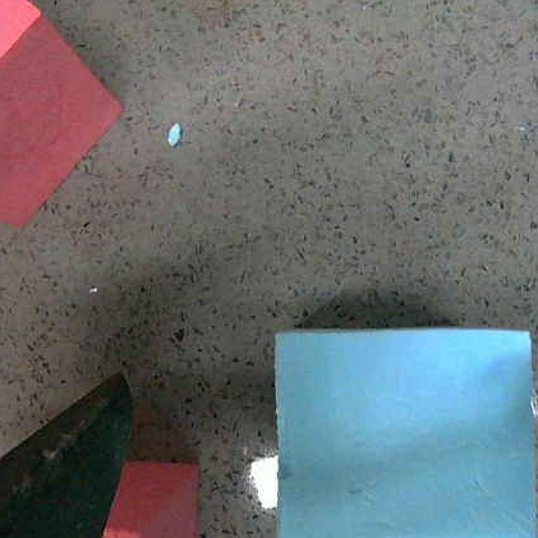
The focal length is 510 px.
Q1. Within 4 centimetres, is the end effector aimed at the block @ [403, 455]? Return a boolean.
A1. True

